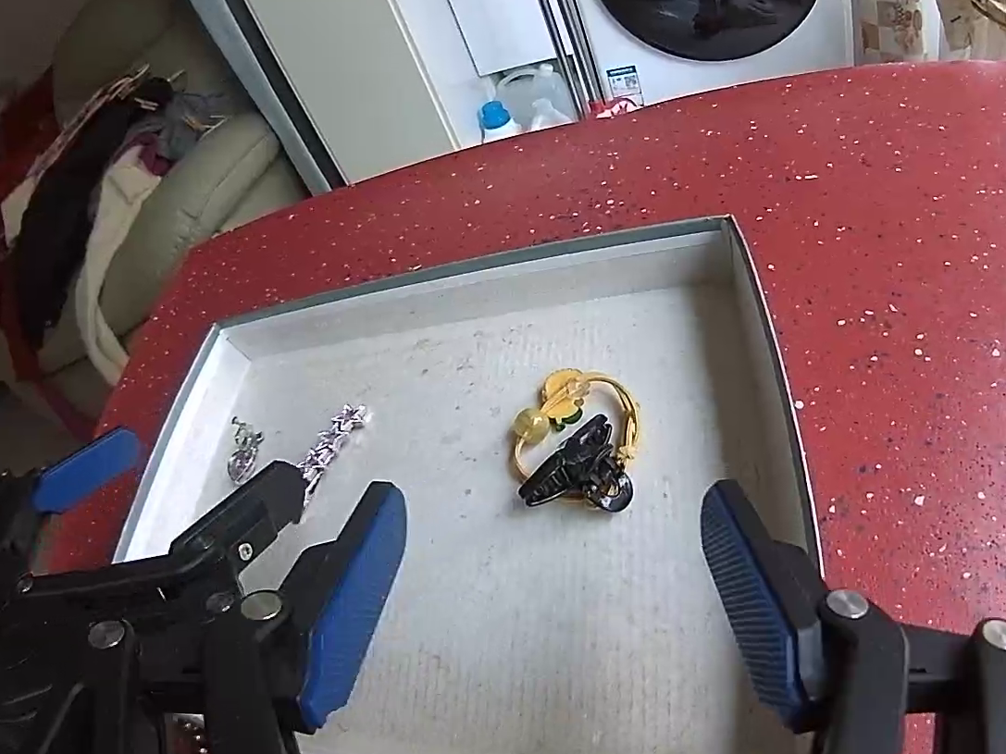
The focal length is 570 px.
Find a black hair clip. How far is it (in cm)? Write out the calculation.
Location: (589, 470)
Opposite edges: (556, 450), (615, 512)
Size in pixels = √((615 − 556)² + (512 − 450)²) = 86 px
True size ≈ 3.0 cm
Depth = focal length × true size / size in pixels = 570 × 3.0 / 86 = 19.9 cm
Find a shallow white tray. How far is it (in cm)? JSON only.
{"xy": [553, 654], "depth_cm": 16.6}
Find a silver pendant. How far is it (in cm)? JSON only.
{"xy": [244, 433], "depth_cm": 27.5}
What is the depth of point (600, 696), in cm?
15.3
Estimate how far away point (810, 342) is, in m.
0.22
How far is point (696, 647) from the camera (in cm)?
15.5
